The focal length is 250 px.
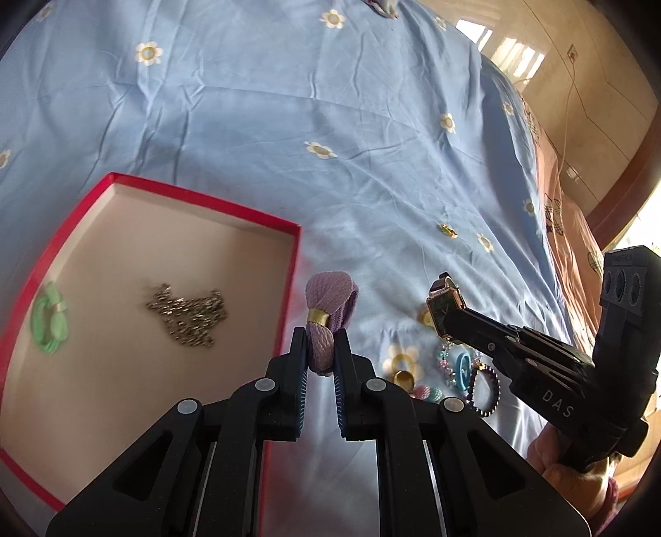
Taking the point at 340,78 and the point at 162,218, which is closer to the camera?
the point at 162,218

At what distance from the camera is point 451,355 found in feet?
0.746

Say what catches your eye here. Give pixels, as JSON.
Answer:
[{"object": "gold ring", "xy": [403, 376]}, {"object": "silver chain", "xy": [188, 313]}, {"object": "purple hair tie", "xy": [330, 308]}, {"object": "red box", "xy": [288, 264]}, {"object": "green hair tie", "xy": [47, 318]}, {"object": "dark bead bracelet", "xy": [488, 388]}]

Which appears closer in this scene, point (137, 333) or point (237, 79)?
point (137, 333)

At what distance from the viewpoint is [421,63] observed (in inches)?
14.55

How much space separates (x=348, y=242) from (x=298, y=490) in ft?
0.751

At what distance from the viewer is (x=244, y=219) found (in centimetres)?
22.4

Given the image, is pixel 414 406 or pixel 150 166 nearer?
pixel 414 406

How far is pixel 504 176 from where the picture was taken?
496 millimetres

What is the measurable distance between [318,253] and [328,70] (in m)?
0.349

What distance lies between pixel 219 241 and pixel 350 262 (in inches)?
5.02

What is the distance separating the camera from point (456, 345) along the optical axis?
23.5 cm

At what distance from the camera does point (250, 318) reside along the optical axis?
18.8 cm

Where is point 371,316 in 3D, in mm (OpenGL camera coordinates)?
(47, -40, -225)

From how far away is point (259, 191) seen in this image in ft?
0.831

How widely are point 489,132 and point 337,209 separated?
0.573 metres

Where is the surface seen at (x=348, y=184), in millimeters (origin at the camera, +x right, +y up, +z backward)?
(38, 114, -317)

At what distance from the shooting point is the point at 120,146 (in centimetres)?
23.9
